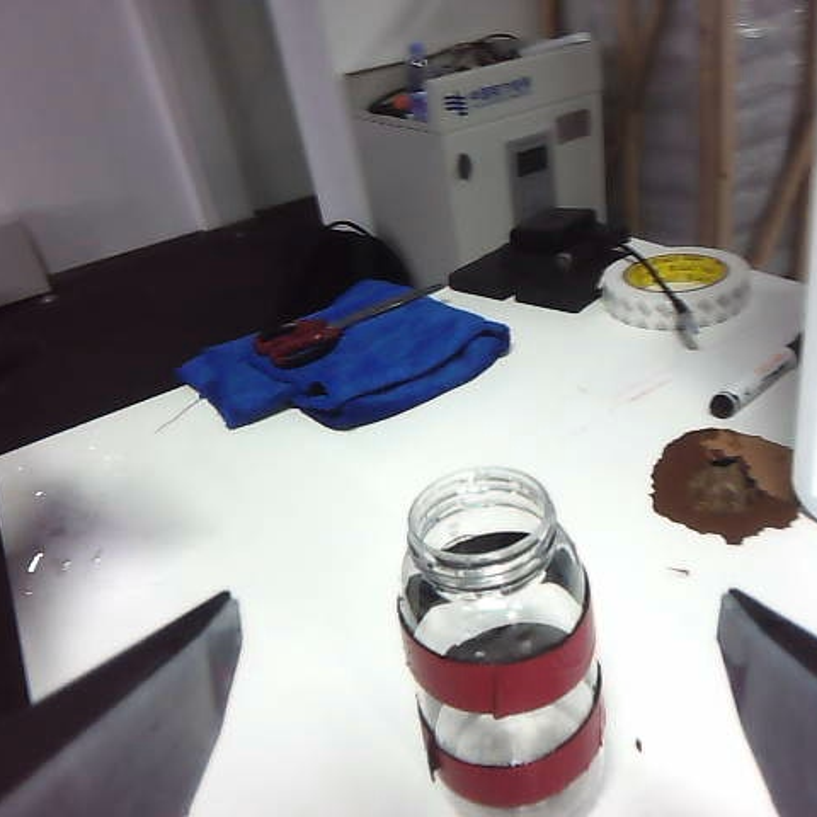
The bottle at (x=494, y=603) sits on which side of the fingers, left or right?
right
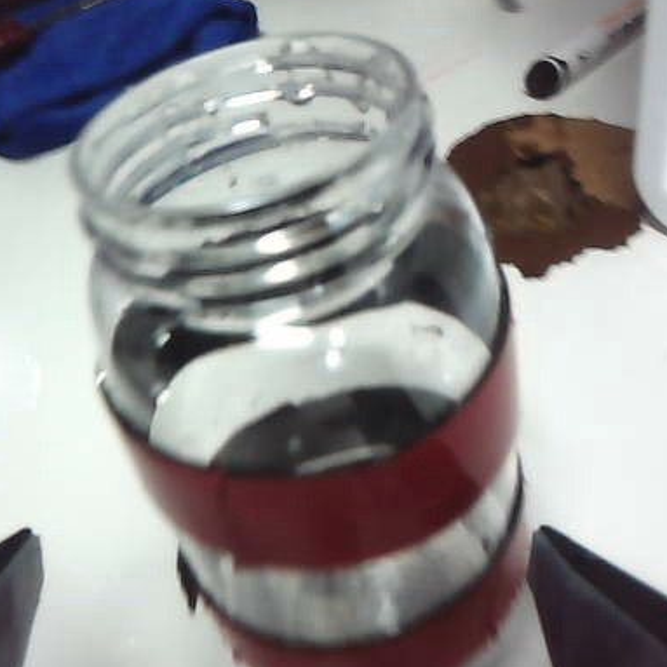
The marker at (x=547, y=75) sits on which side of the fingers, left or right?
right
